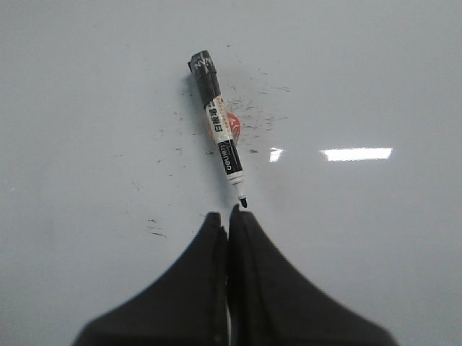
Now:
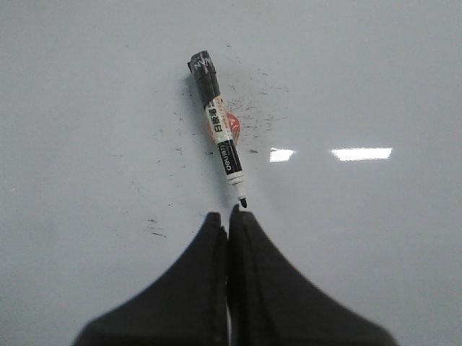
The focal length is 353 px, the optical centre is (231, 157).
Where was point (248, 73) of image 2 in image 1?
[248, 73]
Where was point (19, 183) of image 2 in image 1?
[19, 183]
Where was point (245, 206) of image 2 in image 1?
[245, 206]
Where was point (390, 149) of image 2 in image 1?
[391, 149]
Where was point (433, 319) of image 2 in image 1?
[433, 319]
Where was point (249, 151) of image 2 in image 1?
[249, 150]
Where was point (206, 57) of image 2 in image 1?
[207, 57]
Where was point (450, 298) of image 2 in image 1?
[449, 297]
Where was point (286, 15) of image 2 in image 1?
[286, 15]
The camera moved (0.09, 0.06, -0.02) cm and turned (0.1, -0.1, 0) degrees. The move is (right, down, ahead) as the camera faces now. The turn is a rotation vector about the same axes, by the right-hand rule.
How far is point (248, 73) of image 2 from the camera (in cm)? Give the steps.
Same point in image 1: (248, 73)
Lens distortion: small
Without the rotation = (248, 73) rotated by (-0.1, 0.1, 0) degrees = (249, 74)
Shift in x = 249 - 248 = 1 px, too small to triangulate
Depth by eye ~ 33.0 cm
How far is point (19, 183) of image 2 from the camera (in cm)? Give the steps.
Same point in image 1: (19, 183)
Lens distortion: small
Without the rotation = (19, 183) rotated by (-0.1, 0.1, 0) degrees = (20, 184)
Shift in x = 20 - 19 = 1 px, too small to triangulate
Depth by eye ~ 33.9 cm
